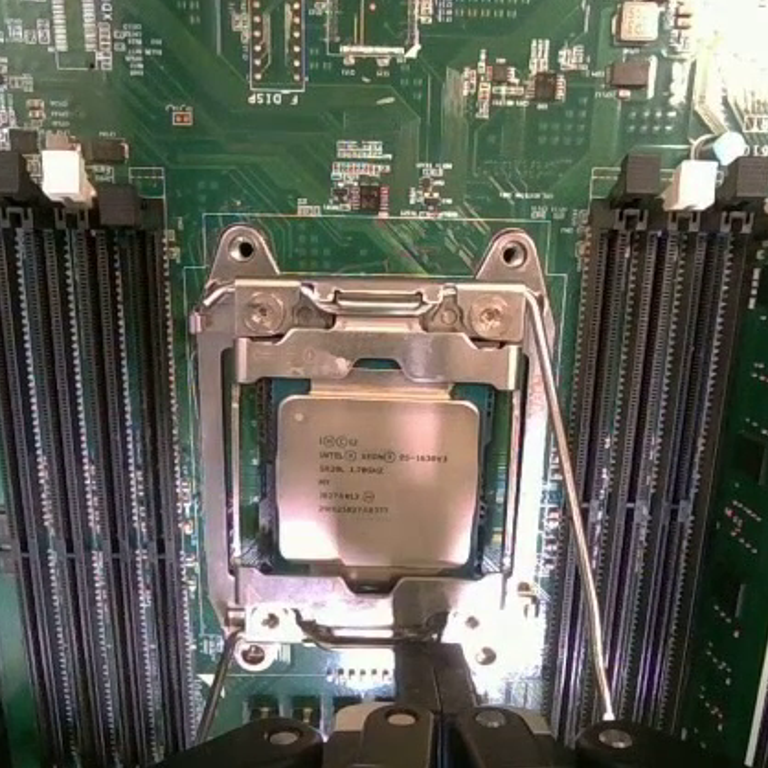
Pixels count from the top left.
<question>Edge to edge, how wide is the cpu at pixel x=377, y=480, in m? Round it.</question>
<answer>Approx. 0.05 m.</answer>
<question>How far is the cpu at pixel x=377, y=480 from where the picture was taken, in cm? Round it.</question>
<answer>Approx. 16 cm.</answer>
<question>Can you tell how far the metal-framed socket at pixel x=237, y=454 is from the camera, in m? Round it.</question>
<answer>Approx. 0.16 m.</answer>
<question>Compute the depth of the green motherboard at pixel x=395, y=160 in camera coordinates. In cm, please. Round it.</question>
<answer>Approx. 15 cm.</answer>
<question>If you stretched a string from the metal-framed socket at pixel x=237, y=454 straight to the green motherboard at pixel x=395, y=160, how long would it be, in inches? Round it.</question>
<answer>Approx. 3 in.</answer>
